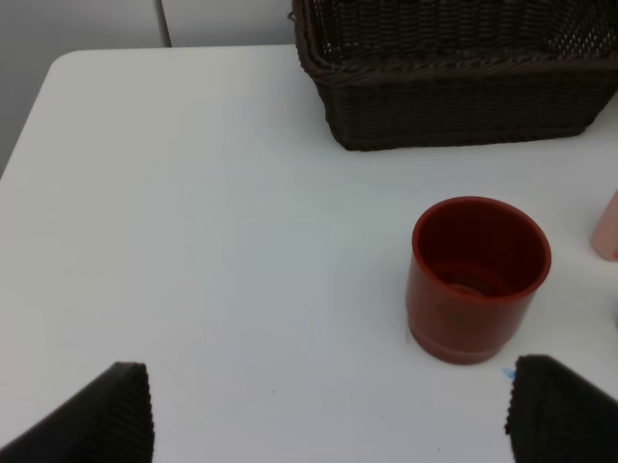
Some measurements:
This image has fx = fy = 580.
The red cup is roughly 3.1 inches across.
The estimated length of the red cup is 4.6 inches.
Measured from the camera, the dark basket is 18.8 inches away.
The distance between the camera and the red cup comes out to 17.4 inches.
